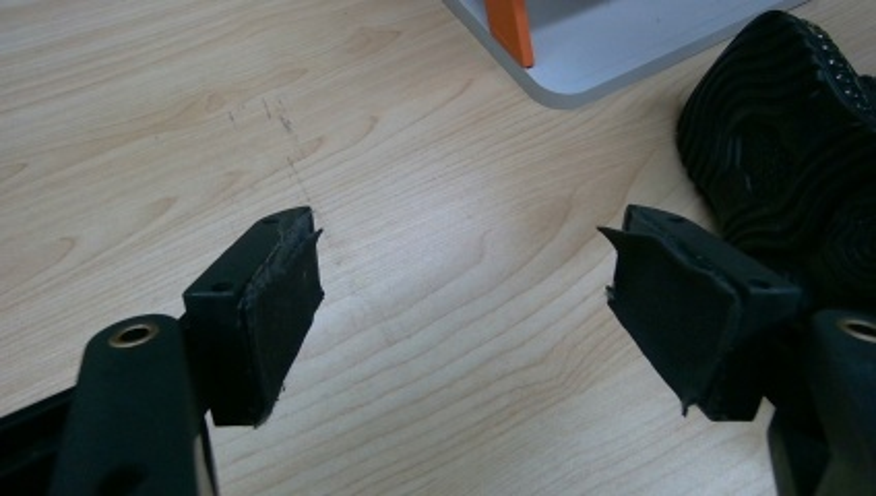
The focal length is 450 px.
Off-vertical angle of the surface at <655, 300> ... 6 deg
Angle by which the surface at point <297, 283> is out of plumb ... 1 deg
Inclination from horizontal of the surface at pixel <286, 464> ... 0 deg
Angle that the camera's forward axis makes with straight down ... 28 deg
